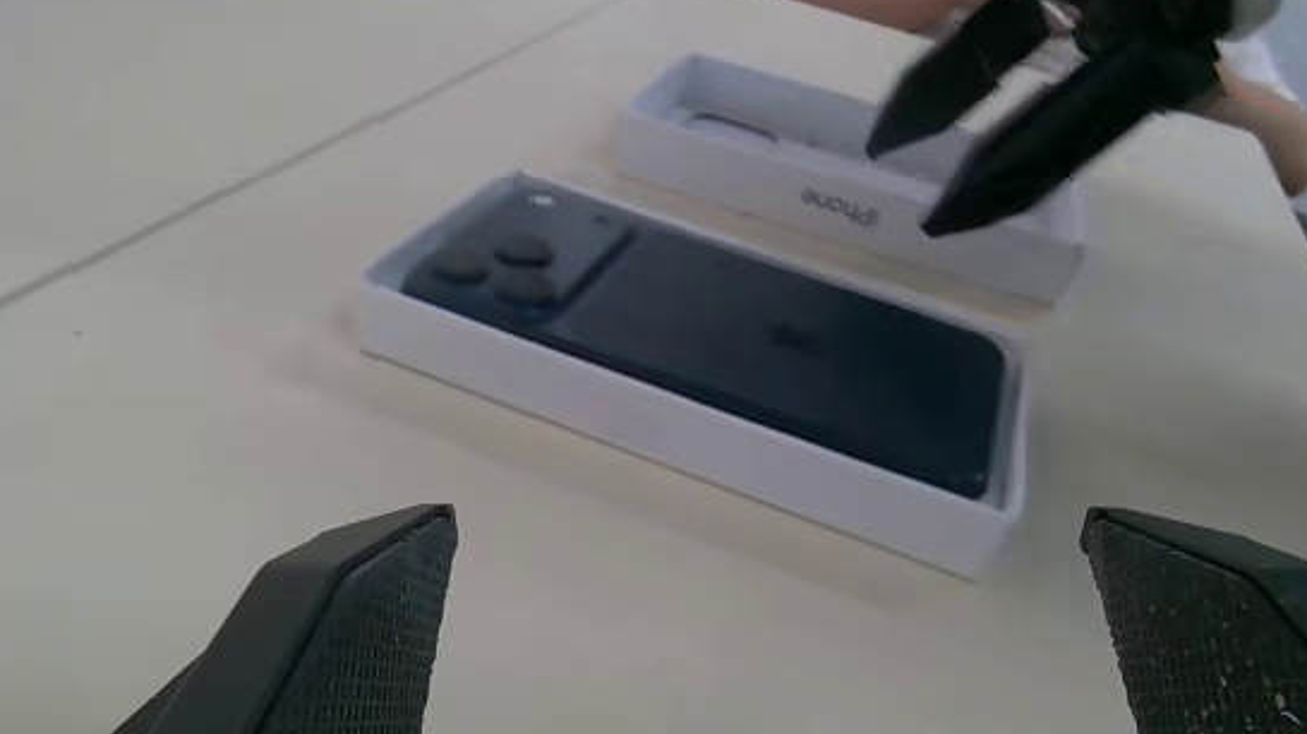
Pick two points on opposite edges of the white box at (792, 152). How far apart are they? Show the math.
True span ≈ 18.2 cm
Edges: (634, 104), (1083, 242)
Span in pixels = √((1083 − 634)² + (242 − 104)²) = 470 px
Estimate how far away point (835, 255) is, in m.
0.360
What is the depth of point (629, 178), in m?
0.376
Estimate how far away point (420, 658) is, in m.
0.092
